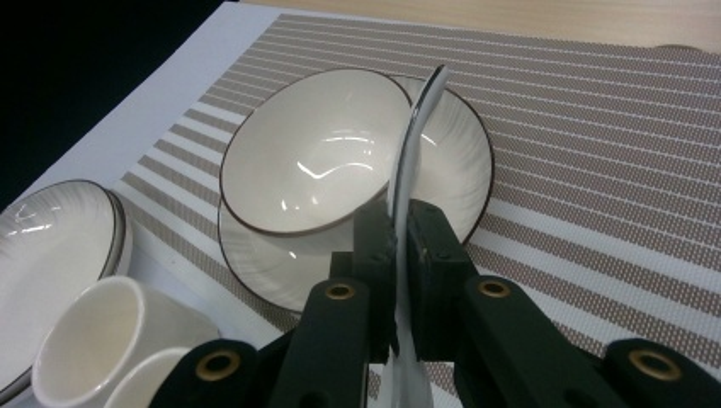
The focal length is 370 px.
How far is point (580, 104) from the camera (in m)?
0.249
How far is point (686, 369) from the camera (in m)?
0.056
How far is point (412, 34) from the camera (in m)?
0.347
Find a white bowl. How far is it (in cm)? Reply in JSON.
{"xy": [308, 157], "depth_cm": 25.9}
